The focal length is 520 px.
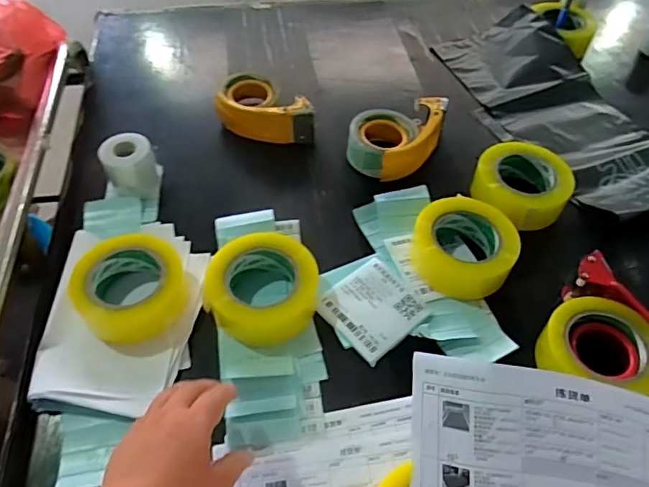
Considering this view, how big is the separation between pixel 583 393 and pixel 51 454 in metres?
0.503

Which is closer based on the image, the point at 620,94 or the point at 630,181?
the point at 630,181

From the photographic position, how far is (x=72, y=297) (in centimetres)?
60.0

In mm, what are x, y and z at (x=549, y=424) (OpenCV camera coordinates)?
(149, 120, 344)

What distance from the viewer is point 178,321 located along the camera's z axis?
0.616 meters

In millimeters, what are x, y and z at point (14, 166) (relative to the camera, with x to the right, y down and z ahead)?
(-405, -100, 679)

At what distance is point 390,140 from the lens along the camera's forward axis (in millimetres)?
797

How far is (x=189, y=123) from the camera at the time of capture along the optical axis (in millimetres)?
887

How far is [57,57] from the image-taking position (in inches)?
33.20

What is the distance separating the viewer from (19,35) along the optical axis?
73.3 centimetres

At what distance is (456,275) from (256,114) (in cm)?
38.3

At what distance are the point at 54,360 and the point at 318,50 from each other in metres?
0.725

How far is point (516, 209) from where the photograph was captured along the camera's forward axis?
72.1 centimetres

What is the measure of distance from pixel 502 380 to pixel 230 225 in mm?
454

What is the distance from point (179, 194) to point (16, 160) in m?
0.213

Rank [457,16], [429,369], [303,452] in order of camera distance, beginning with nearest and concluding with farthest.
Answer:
[429,369], [303,452], [457,16]

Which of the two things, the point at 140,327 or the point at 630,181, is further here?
the point at 630,181

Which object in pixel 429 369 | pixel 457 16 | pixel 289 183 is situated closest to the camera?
pixel 429 369

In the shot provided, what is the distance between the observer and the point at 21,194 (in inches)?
25.78

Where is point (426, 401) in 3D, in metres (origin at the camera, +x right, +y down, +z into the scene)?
(0.075, 0.116, 0.381)

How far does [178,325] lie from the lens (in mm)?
612

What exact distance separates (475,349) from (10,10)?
30.25 inches

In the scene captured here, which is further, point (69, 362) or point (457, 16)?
point (457, 16)
